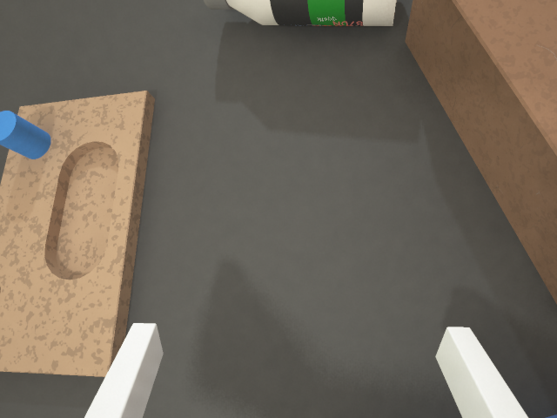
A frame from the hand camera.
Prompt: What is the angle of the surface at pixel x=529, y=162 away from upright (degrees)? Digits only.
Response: 0

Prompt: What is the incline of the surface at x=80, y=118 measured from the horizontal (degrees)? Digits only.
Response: 0

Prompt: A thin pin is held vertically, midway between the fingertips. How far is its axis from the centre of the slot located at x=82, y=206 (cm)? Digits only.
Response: 14

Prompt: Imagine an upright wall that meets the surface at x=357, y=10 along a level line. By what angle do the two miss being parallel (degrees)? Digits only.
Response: 1

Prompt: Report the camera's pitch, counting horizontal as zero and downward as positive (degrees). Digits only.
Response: 70

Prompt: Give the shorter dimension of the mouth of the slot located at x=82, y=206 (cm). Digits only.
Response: 4

